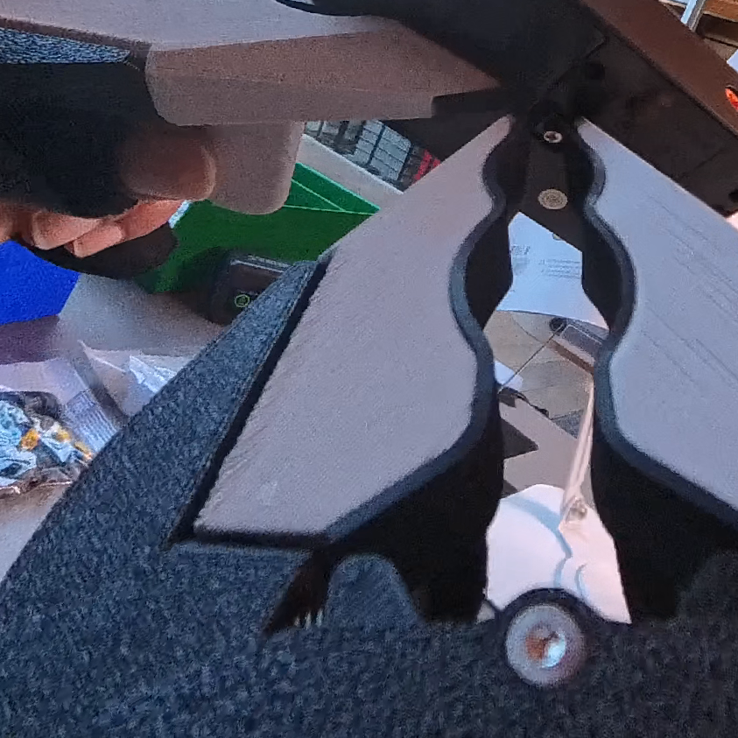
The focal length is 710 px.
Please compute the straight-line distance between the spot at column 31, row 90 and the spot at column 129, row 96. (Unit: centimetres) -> About 1.5 centimetres.
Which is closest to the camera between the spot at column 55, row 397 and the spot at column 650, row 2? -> The spot at column 650, row 2.
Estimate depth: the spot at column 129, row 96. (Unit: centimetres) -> About 13.1 centimetres.
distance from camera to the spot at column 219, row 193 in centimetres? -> About 17.3 centimetres.
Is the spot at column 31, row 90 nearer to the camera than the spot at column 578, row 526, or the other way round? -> The spot at column 31, row 90.
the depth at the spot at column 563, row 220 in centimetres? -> About 16.2 centimetres.
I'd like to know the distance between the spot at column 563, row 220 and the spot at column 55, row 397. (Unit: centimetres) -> About 41.3 centimetres.
